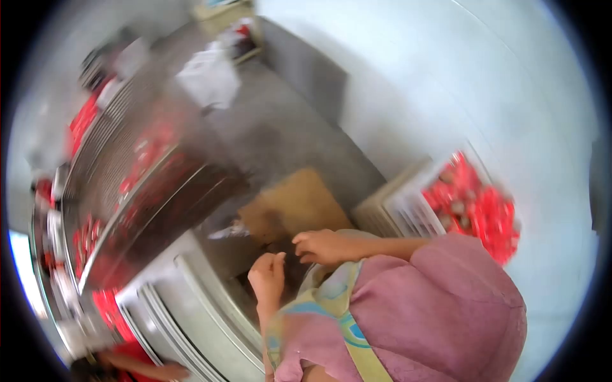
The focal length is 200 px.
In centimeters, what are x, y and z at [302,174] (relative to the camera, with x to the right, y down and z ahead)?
(-3.6, -7.9, 133.7)

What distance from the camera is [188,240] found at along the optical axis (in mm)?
534

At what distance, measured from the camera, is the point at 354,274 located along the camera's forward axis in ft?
0.893

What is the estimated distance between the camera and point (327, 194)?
131.2 cm

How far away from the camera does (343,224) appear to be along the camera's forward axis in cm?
127.7

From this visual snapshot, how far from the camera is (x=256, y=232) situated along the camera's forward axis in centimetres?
126.5

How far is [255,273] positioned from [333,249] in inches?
6.45

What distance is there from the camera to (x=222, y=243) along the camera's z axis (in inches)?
48.42

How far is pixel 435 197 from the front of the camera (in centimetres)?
50.6

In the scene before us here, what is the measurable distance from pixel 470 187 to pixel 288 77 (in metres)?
1.395

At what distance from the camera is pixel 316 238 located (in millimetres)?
405

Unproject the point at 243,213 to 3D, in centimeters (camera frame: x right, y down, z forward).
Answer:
(-43.2, 19.0, 127.3)

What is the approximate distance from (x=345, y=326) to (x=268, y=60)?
5.936 ft

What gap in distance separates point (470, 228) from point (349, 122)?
1039mm

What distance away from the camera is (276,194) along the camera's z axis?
1.313m

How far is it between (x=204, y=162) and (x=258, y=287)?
0.451 metres

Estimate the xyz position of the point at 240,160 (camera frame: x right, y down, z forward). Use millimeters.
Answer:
(-456, -172, 1279)
